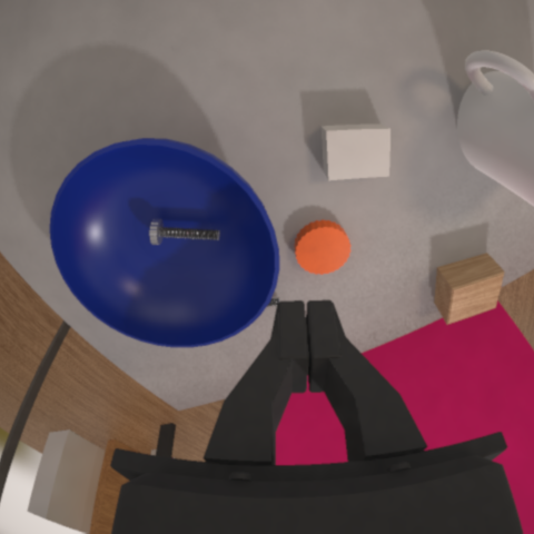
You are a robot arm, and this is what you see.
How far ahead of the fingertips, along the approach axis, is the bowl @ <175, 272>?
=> 117 millimeters
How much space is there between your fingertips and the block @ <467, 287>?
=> 198 millimeters
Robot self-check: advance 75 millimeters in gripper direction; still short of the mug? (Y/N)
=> N
